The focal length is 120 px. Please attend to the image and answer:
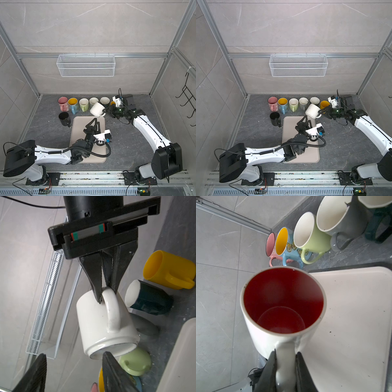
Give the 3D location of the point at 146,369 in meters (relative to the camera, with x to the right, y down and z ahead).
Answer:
(0.137, 0.208, 0.403)

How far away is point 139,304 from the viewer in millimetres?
380

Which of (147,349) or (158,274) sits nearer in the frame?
(158,274)

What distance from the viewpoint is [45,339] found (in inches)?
24.23

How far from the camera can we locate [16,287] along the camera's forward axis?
554 millimetres

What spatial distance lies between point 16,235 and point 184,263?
665mm

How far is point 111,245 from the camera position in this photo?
11.6 centimetres

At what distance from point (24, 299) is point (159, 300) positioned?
57.4 centimetres

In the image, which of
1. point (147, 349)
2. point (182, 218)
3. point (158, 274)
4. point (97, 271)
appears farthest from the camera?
point (182, 218)

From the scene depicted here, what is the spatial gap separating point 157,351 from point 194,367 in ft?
0.37

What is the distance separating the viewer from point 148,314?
1.642 feet

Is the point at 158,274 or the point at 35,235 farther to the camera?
the point at 35,235

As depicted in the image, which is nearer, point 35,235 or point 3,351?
point 35,235

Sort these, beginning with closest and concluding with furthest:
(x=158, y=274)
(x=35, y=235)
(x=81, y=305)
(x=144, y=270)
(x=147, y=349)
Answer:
(x=81, y=305), (x=158, y=274), (x=144, y=270), (x=147, y=349), (x=35, y=235)

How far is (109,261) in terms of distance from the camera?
15.1cm

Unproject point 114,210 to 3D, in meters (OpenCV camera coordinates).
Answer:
(0.013, -0.066, 0.106)

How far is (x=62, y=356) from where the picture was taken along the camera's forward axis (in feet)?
2.11

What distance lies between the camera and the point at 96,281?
141 millimetres

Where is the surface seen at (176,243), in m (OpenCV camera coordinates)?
(0.261, -0.163, 0.478)

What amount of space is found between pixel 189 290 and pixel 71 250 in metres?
0.37

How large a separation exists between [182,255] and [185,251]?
1.1 cm

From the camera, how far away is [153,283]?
0.53 m

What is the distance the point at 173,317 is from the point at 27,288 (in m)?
0.60
